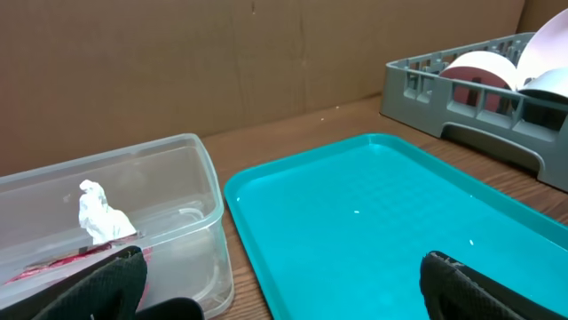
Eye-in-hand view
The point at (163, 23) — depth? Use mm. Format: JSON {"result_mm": 493}
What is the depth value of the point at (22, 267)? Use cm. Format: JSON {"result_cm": 33}
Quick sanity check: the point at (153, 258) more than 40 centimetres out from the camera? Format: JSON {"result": false}
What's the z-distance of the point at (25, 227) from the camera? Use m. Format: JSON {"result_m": 0.33}
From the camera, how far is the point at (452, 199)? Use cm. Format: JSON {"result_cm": 36}
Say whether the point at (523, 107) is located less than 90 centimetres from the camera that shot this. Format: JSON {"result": true}
